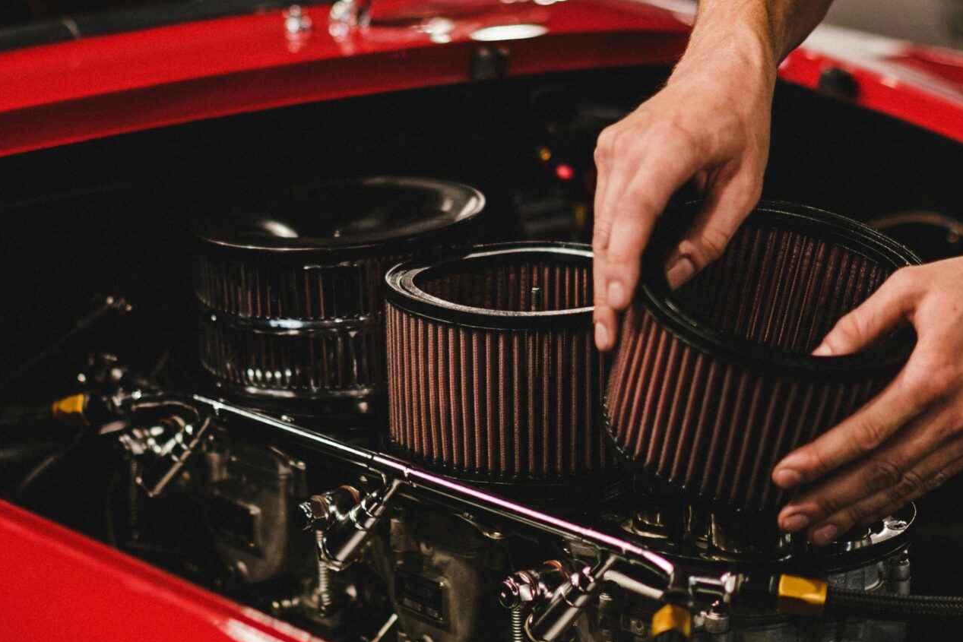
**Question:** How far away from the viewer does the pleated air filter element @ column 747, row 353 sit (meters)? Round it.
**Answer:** about 1.00m

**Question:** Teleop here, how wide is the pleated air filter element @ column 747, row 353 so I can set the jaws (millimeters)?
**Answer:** about 136mm

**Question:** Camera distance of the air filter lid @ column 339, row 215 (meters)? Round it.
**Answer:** about 1.32m

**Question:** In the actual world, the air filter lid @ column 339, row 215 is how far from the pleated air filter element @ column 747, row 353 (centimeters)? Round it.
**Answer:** about 37cm

